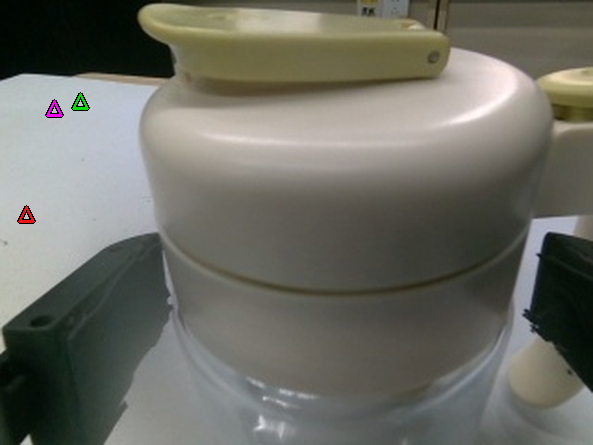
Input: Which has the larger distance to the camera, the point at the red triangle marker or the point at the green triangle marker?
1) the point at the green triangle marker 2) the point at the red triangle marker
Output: 1
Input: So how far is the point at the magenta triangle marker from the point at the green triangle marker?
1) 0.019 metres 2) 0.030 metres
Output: 2
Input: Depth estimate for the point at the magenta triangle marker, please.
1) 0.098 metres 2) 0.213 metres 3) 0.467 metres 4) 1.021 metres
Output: 3
